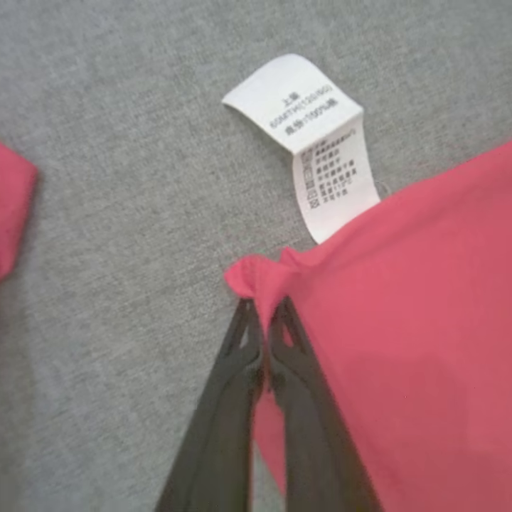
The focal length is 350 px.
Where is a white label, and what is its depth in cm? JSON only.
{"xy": [289, 97], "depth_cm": 10.0}
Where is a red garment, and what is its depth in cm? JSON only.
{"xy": [507, 301], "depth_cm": 11.6}
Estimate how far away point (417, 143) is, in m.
0.111
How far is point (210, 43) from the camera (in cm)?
10.4
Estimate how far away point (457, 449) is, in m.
0.115
